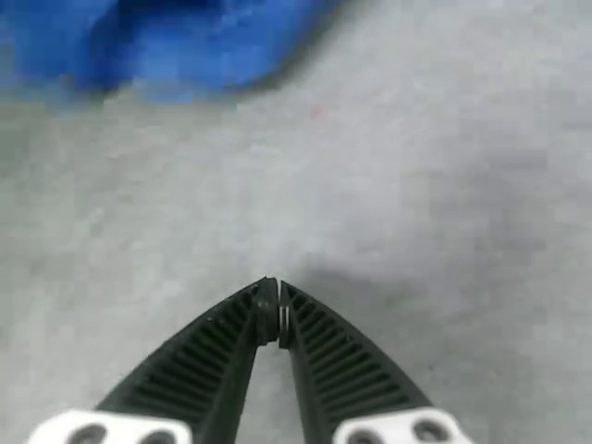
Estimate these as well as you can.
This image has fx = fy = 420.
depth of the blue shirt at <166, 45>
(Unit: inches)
About 6.0 inches
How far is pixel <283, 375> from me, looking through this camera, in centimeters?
About 14.7 centimeters
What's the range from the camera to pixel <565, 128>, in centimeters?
About 17.0 centimeters
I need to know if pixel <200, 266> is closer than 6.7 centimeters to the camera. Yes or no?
No
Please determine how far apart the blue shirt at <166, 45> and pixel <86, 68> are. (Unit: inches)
About 1.2 inches
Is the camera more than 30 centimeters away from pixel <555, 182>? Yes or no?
No
